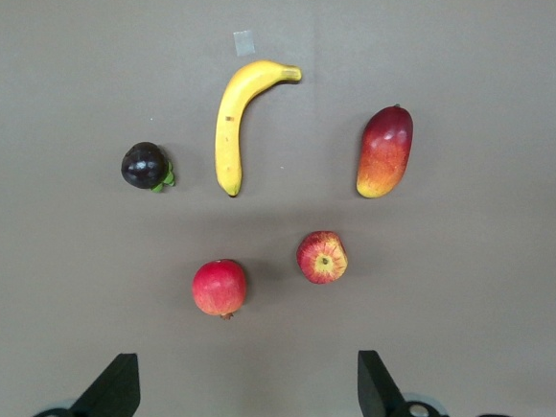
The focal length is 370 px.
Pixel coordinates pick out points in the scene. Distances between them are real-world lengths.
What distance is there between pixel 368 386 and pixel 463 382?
587 millimetres

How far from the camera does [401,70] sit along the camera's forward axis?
1.642 ft

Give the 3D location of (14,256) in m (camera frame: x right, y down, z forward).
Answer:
(-0.409, 0.074, 0.566)

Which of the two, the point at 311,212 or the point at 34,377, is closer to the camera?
the point at 311,212

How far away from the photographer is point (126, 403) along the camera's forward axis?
0.136 metres

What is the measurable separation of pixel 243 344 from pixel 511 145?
1.627ft

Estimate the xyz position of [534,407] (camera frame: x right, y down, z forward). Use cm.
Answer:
(42.8, 33.3, 60.9)

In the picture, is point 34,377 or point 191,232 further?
point 34,377

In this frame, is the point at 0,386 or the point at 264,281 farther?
the point at 0,386

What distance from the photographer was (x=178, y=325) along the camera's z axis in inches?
23.13

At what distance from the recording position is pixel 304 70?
19.77 inches

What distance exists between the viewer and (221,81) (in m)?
0.507

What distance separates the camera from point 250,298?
575 mm

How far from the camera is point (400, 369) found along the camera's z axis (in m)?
0.598

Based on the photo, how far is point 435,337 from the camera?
0.584 metres

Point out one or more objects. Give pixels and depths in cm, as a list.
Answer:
- apple (322,257): 49.2 cm
- banana (232,121): 48.1 cm

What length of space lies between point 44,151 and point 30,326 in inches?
11.40

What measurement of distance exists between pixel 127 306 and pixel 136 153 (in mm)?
254
